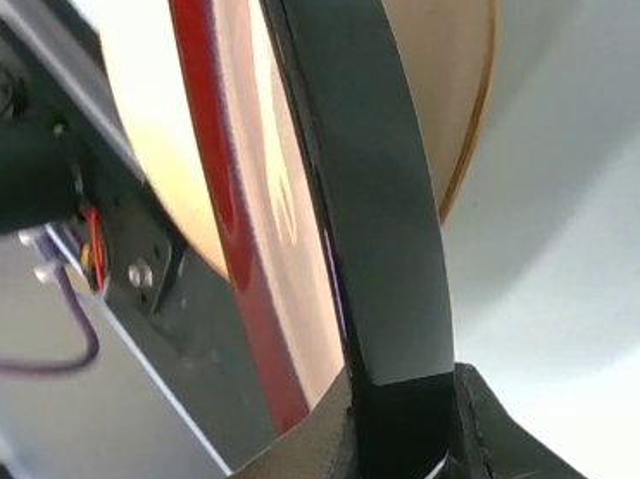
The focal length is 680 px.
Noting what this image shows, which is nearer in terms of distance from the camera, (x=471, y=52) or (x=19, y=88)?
(x=471, y=52)

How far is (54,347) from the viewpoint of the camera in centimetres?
54.8

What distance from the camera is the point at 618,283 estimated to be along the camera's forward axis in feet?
0.668

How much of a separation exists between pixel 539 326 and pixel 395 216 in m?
0.137

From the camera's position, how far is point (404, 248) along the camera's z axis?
0.373 ft

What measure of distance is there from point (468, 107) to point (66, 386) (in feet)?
1.472

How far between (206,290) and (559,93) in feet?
0.744

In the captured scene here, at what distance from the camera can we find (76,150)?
401mm

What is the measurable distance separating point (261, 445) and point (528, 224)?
8.72 inches

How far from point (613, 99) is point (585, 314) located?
70 millimetres

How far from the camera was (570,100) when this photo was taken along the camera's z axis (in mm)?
201

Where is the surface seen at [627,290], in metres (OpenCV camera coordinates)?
(0.097, 0.016, 0.202)

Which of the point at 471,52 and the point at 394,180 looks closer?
the point at 394,180

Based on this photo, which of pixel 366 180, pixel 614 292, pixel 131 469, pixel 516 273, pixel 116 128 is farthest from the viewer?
pixel 131 469

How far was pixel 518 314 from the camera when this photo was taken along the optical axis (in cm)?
23.4

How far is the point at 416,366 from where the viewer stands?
0.375 ft

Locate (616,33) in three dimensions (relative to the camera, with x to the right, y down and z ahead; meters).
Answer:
(0.084, -0.059, 0.186)

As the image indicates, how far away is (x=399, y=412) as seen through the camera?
0.367 ft

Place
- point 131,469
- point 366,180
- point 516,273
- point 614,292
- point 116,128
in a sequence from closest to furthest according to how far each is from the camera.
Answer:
point 366,180, point 614,292, point 516,273, point 116,128, point 131,469

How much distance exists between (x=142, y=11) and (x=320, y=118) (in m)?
0.217

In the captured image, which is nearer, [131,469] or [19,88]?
[19,88]

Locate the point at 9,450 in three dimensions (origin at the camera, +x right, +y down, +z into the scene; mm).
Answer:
(-313, 216, 717)

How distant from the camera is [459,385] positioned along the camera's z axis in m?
0.119
